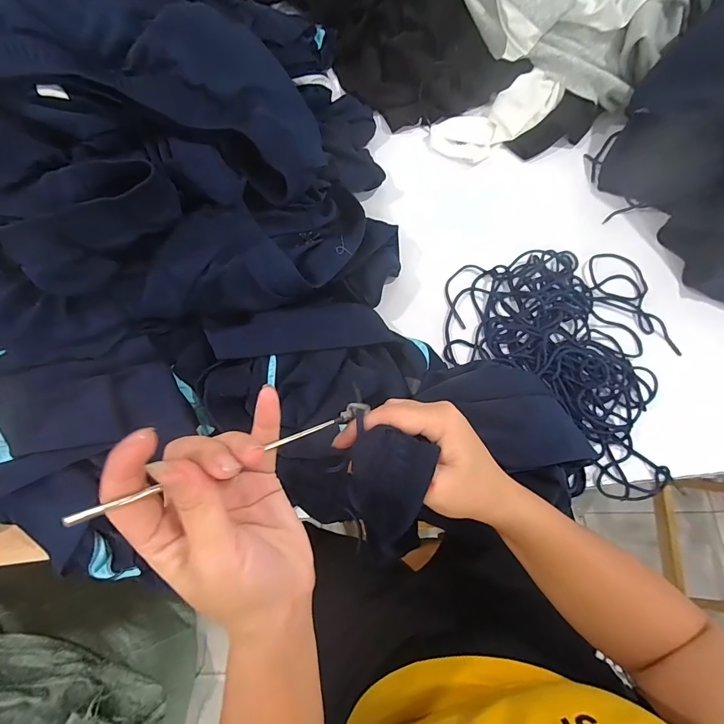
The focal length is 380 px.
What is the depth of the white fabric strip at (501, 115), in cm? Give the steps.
Opposite edges: (439, 153), (561, 84)
Real span: about 24.2 cm
Span in pixels = sqrt((561 - 439)^2 + (153 - 84)^2) = 140 px
Depth = focal length * real span / span in pixels = 380 * 24.2 / 140 = 65.7 cm
